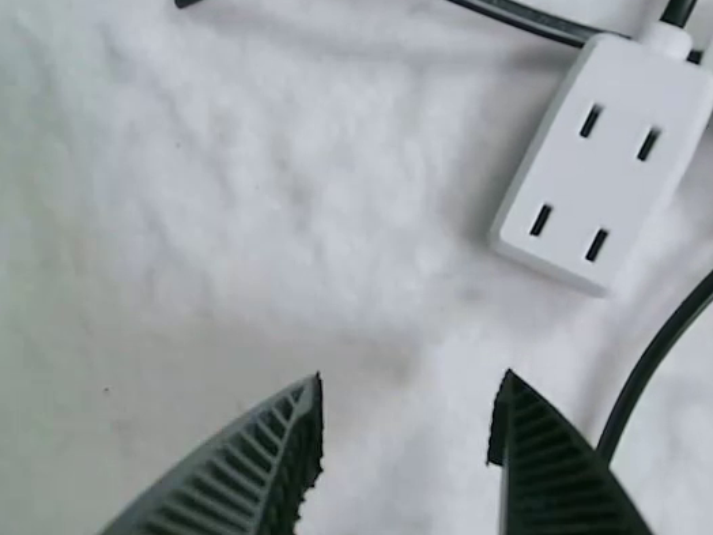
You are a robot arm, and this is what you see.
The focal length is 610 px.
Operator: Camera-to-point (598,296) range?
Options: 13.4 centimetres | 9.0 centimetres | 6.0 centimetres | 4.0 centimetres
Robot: 13.4 centimetres
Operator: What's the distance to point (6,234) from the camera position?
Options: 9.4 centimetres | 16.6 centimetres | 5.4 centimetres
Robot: 16.6 centimetres
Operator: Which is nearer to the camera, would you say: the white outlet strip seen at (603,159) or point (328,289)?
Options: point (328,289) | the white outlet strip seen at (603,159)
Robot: the white outlet strip seen at (603,159)
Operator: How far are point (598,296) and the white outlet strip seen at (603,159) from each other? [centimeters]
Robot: 2.9 centimetres
